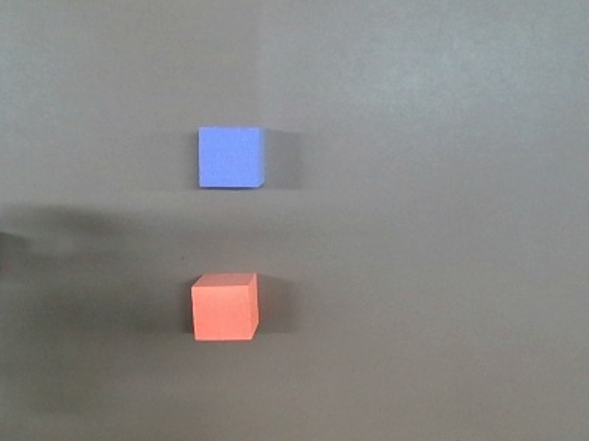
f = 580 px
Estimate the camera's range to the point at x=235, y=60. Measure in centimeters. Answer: 63.5
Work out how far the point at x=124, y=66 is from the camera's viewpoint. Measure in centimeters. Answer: 64.5
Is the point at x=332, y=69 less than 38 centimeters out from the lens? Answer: no
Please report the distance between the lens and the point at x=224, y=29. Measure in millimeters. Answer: 631
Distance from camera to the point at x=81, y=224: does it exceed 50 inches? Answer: no
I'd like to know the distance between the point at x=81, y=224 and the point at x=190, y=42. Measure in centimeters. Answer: 24.4
